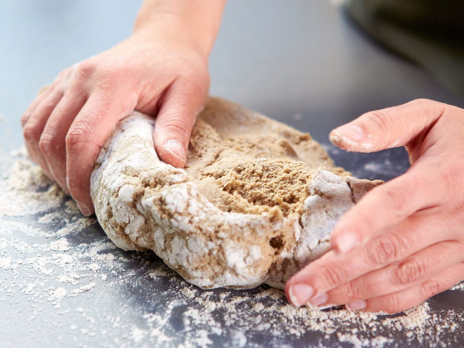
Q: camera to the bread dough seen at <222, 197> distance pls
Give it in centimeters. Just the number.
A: 41.2
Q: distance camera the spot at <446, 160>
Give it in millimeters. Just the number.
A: 390
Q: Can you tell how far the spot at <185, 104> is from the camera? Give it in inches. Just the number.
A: 19.1
